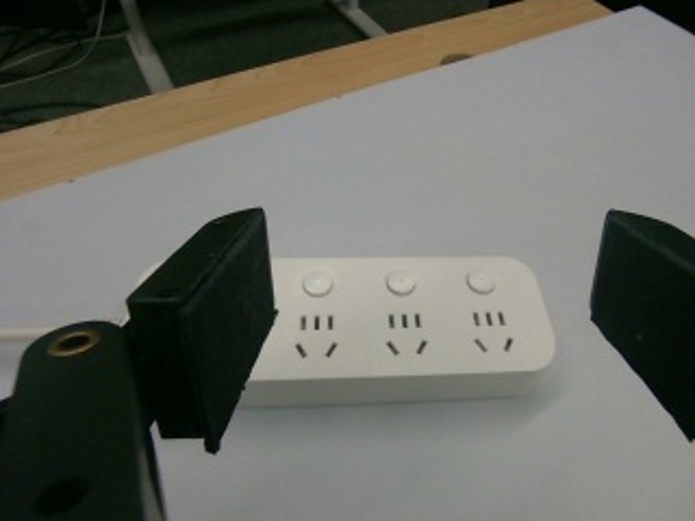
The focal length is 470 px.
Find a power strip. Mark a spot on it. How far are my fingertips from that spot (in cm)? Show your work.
Where the fingertips would meet: at (441, 269), depth ≈ 11.2 cm
Power strip: at (400, 331), depth ≈ 22.5 cm
Forward = object depth − fingertip depth = 22.5 − 11.2 = 11.3 cm
Right of the fingertips ≈ -1.0 cm
Down from the fingertips ≈ 3.1 cm
Straight-line distance = √(forward² + right² + down²) = √(11.3² + (-1.0)² + 3.1²) = 11.8 cm
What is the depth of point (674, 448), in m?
0.23
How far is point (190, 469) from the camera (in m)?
0.21
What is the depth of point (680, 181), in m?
0.36
